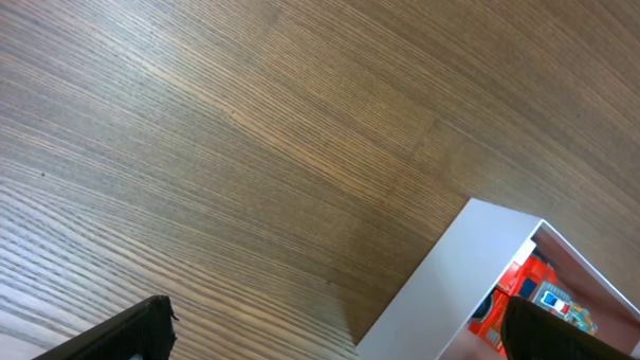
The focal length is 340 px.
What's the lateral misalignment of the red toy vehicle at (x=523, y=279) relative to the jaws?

Right: 16.5 cm

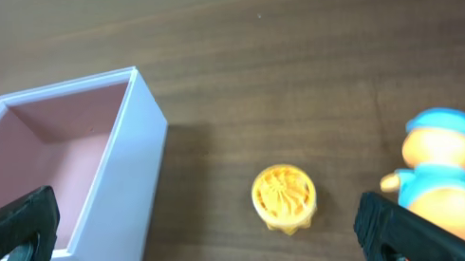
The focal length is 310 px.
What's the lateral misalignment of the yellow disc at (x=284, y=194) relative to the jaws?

Right: 5.7 cm

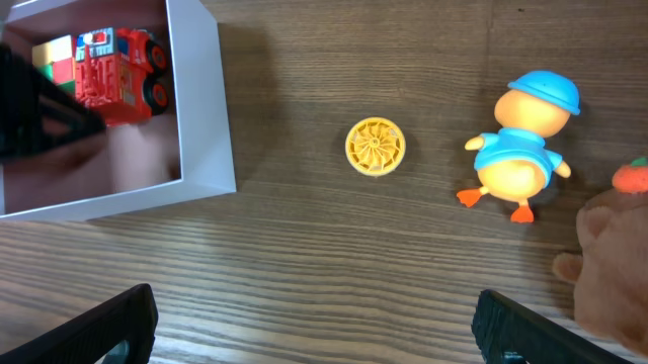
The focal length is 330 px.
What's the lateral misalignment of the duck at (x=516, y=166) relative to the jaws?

Right: 14.4 cm

